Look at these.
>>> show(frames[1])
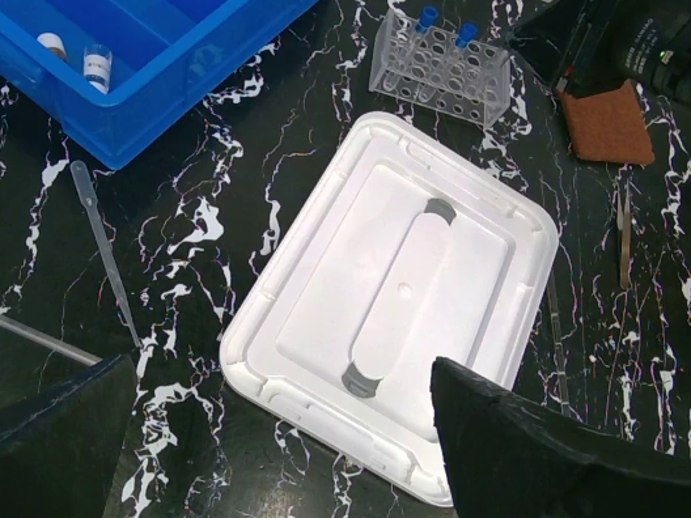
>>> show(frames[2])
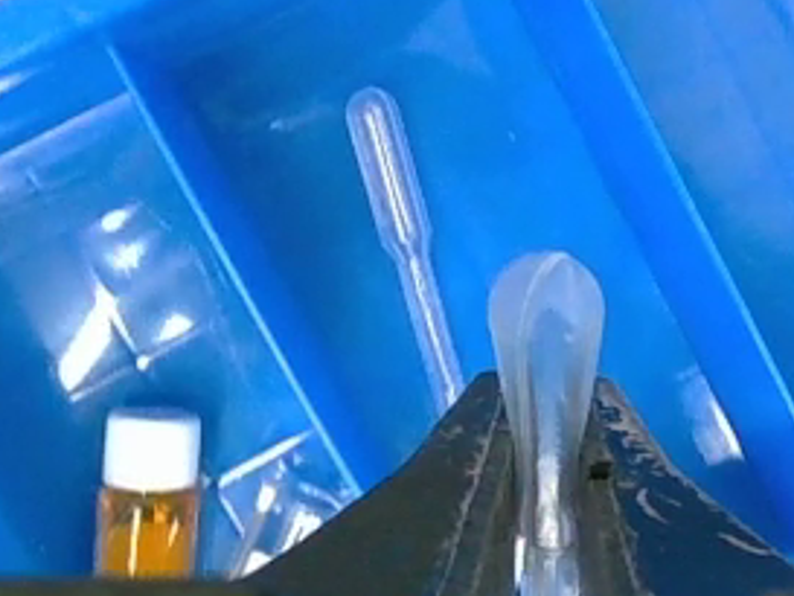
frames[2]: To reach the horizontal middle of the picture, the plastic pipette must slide left.
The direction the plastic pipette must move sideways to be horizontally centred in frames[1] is right.
